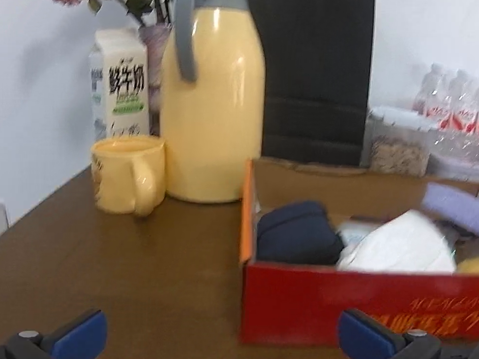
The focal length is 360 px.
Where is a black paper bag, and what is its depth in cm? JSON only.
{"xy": [316, 73], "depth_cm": 52.0}
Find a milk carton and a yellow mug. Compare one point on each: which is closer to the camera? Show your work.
Milk carton: at (119, 85), depth ≈ 49.8 cm
Yellow mug: at (126, 175), depth ≈ 41.1 cm
Comparison: 41.1 < 49.8
Closer to the camera: yellow mug
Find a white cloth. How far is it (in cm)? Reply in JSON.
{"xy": [396, 245], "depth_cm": 25.6}
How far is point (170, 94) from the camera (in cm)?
43.0
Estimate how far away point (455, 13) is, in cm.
51.3
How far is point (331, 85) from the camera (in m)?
0.522
